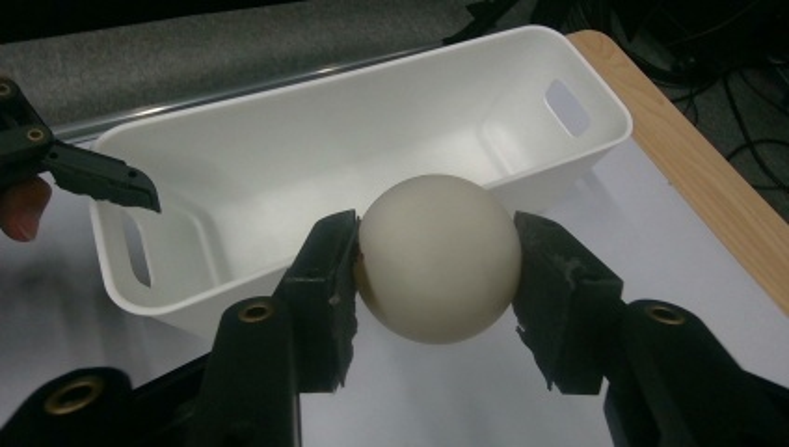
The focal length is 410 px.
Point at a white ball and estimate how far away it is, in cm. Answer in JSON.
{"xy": [436, 272], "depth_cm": 8.3}
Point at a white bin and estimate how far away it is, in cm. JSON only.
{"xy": [494, 110], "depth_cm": 31.8}
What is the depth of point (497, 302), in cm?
8.7
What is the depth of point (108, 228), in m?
0.174
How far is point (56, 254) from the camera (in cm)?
25.5
